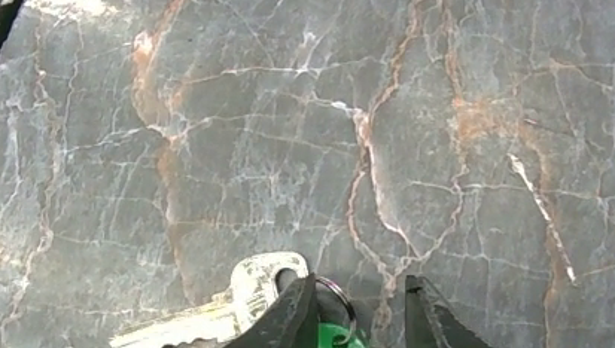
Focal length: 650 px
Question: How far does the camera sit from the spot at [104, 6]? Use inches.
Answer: 7.5 inches

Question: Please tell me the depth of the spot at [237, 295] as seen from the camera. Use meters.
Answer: 0.162 meters

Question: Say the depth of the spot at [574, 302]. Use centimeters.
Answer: 14.1 centimeters

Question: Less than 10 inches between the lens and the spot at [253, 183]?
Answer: yes

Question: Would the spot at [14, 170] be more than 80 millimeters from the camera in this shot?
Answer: yes

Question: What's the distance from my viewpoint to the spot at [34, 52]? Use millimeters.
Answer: 194 millimeters

